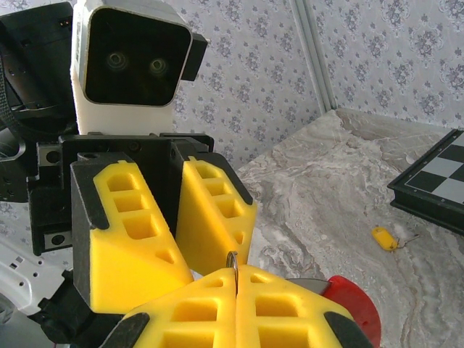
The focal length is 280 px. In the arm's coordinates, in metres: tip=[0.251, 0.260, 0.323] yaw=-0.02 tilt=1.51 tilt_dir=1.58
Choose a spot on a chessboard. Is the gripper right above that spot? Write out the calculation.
Chessboard: pixel (429, 190)
Spot straight below the gripper: below the picture
Gap right in the picture: about 0.212 m
Gap up in the picture: about 0.287 m
Picture right, in the arm's axes = (cos(yaw), sin(yaw)) = (cos(-0.02), sin(-0.02)) = (1.000, -0.020)
Picture up, in the arm's axes = (-sin(yaw), cos(yaw)) = (0.020, 1.000)
Move = gap right * picture right + gap up * picture up = 0.212 * (1.000, -0.020) + 0.287 * (0.020, 1.000) = (0.218, 0.283) m
Goal = tip + move = (0.251, 0.260) + (0.218, 0.283) = (0.469, 0.543) m
Length of the move = sqrt(0.218^2 + 0.283^2) = 0.357 m
Lined up (within 0.02 m)? 0.357 >= 0.02, so no
